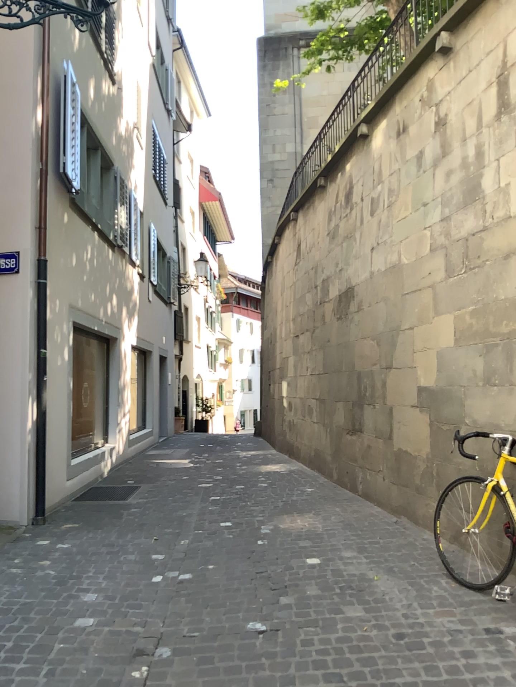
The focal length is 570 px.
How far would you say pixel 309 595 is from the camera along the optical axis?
3.45 m

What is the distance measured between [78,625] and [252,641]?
3.21 feet

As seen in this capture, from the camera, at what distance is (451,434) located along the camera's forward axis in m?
4.38

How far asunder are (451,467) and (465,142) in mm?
2477

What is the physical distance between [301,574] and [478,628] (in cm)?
122

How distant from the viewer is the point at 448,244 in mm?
4496

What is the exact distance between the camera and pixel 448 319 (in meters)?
4.43

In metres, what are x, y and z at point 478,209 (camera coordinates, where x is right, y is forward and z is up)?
(1.57, 4.10, 0.95)

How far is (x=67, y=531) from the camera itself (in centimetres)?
488

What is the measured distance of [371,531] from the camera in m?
4.68

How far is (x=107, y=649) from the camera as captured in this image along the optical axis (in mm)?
2863

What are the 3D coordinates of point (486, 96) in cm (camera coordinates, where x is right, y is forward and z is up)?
(161, 406, 174)

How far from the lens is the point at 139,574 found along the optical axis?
12.7ft

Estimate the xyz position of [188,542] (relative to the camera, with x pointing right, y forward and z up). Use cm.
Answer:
(-57, 461, -162)

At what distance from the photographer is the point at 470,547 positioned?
3.72 meters
